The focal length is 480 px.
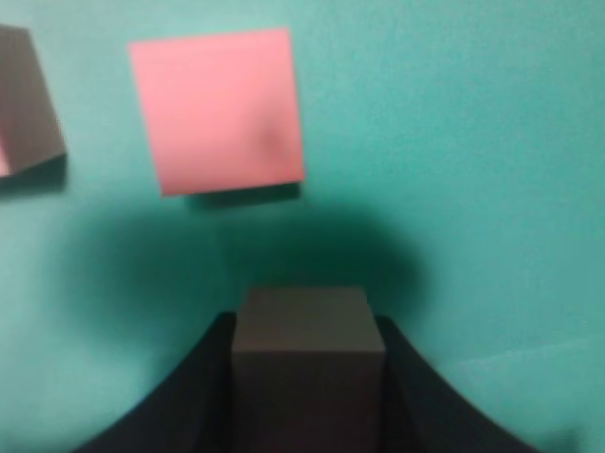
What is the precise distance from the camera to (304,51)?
0.411 ft

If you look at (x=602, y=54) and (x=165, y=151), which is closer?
(x=165, y=151)

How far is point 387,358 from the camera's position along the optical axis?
3.83 inches

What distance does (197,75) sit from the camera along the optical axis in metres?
0.098

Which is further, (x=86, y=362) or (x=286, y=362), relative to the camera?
(x=86, y=362)

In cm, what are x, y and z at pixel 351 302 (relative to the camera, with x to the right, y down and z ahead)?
(1.2, 1.9, 11.9)

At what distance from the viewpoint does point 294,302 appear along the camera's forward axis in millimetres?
118

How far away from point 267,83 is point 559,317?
0.124 m

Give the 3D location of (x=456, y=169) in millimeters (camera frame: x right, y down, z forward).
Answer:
(45, -17, 139)

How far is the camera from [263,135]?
103 mm

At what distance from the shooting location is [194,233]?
0.142m

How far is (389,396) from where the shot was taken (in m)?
0.097

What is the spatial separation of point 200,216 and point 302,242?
31 millimetres

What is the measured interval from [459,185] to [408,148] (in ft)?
0.063

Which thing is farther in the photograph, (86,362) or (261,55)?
(86,362)

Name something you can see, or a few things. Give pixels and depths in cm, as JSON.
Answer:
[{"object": "pink-topped cube", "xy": [217, 109], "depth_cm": 10.0}, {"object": "green cloth-covered table", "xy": [480, 185], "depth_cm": 14.1}, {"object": "small wooden cube", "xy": [309, 328], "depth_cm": 10.6}]

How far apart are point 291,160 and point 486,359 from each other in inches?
4.09

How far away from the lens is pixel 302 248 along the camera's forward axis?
0.477 feet
